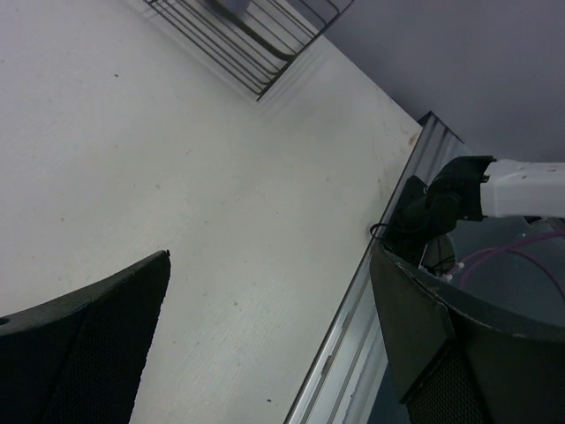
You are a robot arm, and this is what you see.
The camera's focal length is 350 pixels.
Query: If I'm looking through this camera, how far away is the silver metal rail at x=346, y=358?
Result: 42 centimetres
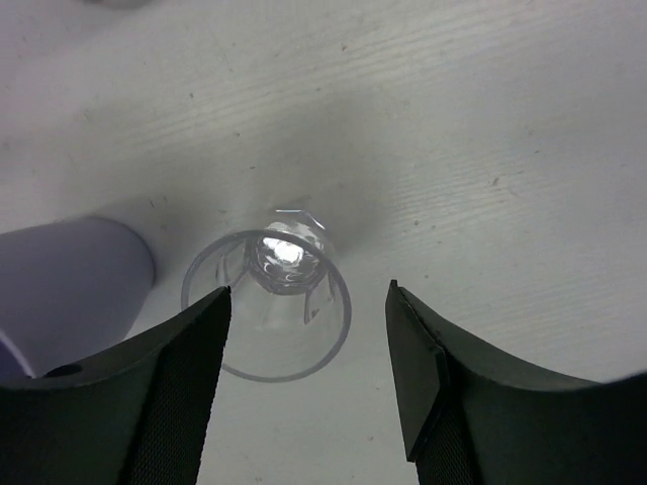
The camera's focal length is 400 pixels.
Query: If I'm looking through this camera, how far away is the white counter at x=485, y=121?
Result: 18 centimetres
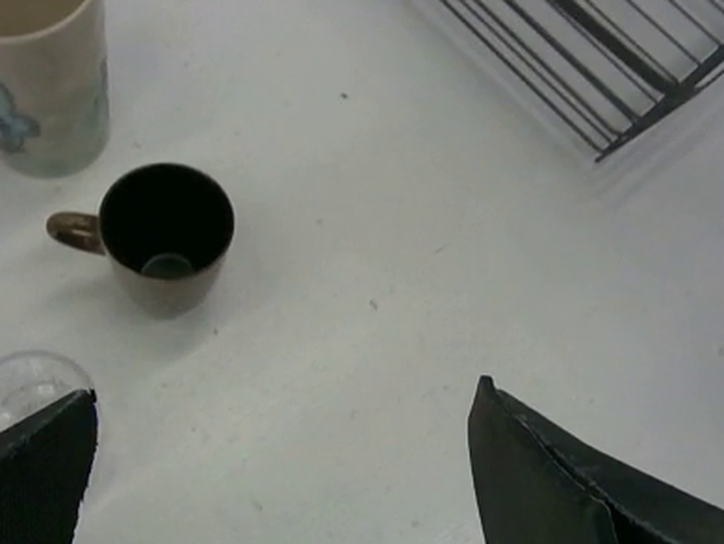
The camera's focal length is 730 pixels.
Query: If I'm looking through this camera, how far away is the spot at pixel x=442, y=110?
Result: 53 centimetres
